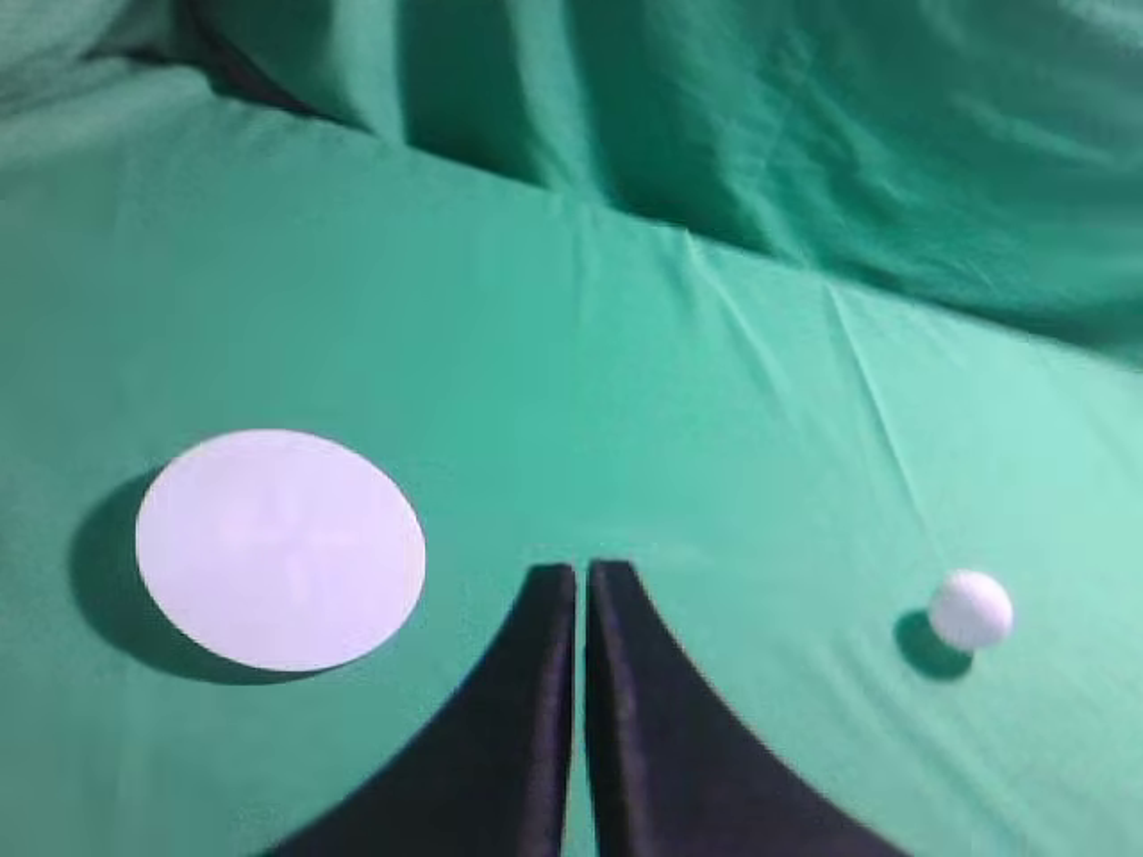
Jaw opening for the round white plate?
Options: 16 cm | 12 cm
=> 12 cm
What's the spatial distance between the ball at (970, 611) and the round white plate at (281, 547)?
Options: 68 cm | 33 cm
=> 33 cm
